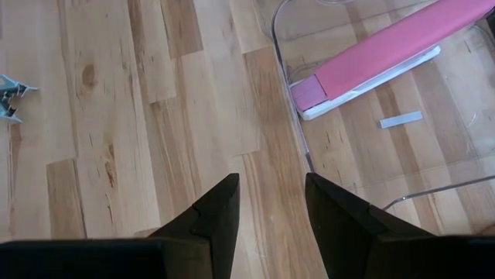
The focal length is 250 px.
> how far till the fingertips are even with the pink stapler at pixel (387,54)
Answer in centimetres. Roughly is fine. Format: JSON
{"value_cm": 13}
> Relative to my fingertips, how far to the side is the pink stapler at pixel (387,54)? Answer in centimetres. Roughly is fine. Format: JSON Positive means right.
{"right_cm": 10}
